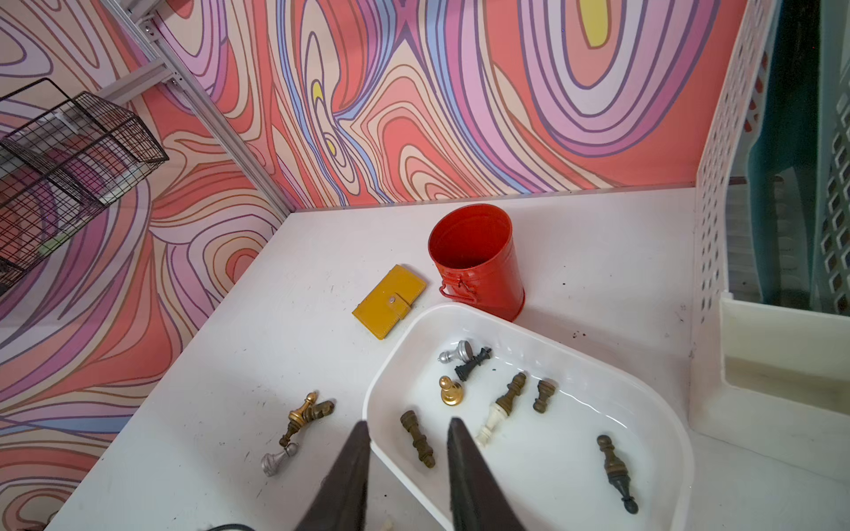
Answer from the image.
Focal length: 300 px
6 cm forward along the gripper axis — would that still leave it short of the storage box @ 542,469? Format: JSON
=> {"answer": true}
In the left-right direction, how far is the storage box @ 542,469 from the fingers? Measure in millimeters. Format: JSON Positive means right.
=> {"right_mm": 120}
